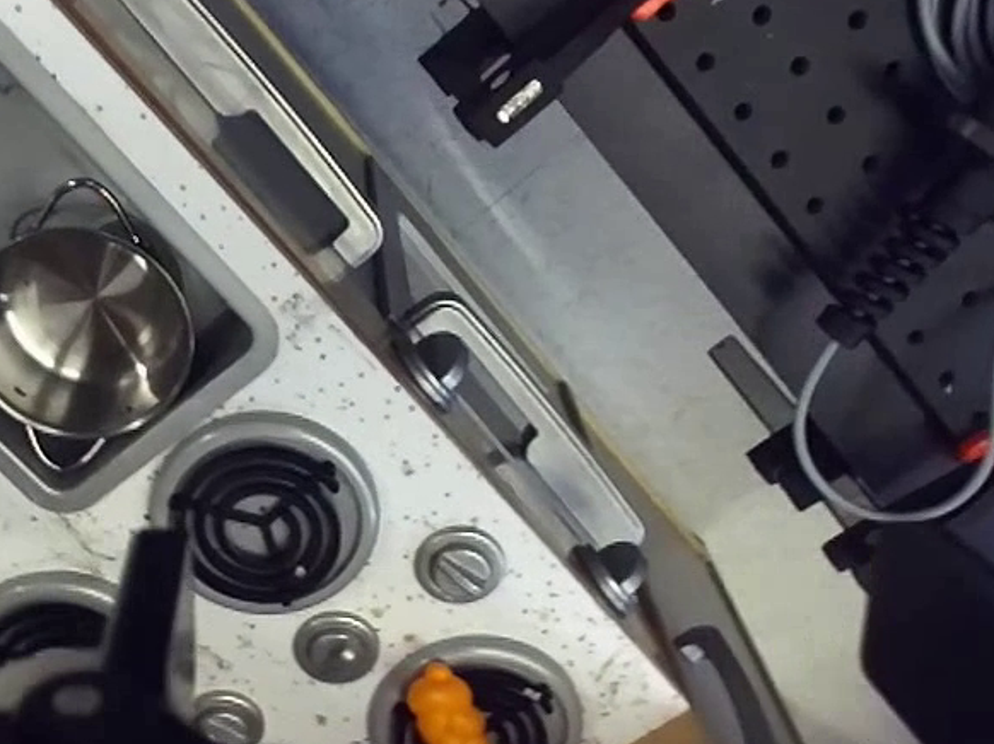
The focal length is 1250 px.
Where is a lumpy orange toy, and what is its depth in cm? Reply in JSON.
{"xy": [439, 700], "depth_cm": 75.4}
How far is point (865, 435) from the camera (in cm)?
60.6
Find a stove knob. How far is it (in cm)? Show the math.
Location: (455, 558)
Edges: (415, 565), (504, 565)
Span in pixels = 504 - 415 = 89 px
Physical span ≈ 5.3 cm
Distance from the camera = focal length · physical span / span in pixels = 1250 · 5.3 / 89 = 74.4 cm
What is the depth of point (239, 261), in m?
0.687
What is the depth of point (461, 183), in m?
1.277
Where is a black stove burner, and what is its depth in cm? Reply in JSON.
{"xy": [258, 512], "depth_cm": 74.3}
